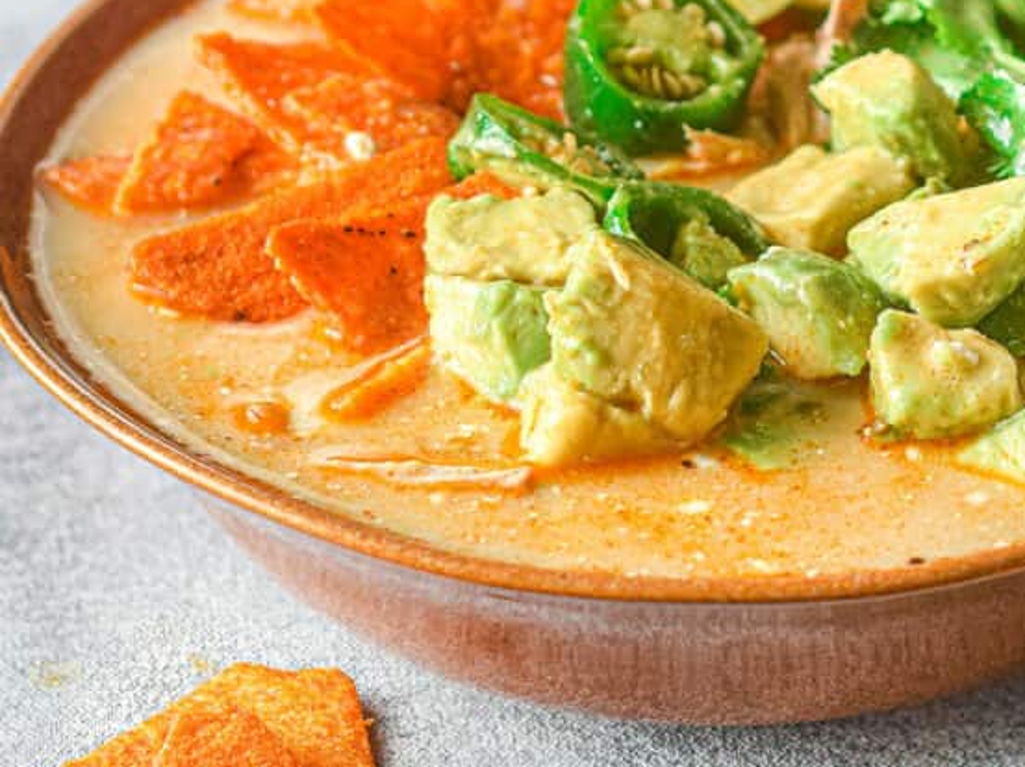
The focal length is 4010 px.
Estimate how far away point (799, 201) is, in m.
0.522
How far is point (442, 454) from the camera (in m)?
0.493
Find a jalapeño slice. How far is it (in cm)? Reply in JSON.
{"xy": [655, 62], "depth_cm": 55.6}
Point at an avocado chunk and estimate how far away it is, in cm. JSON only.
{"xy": [649, 338], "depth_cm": 48.3}
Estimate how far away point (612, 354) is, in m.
0.484
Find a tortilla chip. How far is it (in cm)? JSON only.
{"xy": [241, 234], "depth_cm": 53.0}
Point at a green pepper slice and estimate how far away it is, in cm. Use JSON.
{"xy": [536, 150], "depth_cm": 53.0}
